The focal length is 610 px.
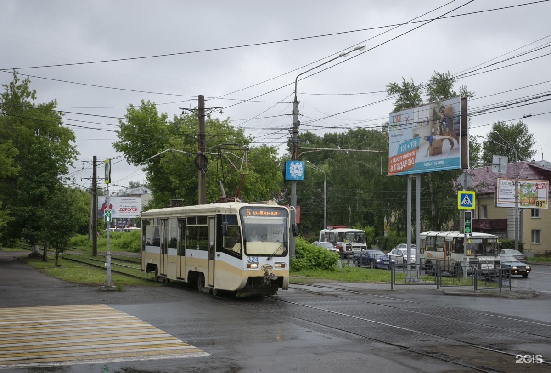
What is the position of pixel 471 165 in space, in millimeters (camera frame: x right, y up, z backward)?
(20718, 2210, -64312)

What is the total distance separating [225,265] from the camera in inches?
758

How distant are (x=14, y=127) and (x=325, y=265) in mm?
28123

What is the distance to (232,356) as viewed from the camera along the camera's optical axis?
33.7 feet

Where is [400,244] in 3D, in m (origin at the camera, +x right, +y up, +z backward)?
(12.82, -5.93, -62.53)

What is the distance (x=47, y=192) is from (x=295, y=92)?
21.9 meters

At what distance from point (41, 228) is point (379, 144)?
3525cm

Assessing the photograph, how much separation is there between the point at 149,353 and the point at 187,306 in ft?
23.0

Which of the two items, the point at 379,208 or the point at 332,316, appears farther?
the point at 379,208

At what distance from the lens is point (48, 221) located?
37.2 m

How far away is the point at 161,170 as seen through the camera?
2180 inches

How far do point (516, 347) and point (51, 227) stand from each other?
104 feet

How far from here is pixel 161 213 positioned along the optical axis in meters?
25.1

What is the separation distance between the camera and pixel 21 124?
48.7m

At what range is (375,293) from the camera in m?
22.6

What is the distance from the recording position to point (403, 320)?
15.0 metres

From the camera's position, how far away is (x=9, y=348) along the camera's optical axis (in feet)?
35.1

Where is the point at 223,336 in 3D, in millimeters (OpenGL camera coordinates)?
(-1038, -3023, -12219)

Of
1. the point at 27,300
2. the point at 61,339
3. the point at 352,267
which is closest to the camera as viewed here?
the point at 61,339

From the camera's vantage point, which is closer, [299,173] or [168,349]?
[168,349]

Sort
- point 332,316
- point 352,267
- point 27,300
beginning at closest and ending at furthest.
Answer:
point 332,316 → point 27,300 → point 352,267

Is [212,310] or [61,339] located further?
[212,310]

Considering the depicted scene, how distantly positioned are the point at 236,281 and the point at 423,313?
18.6 ft
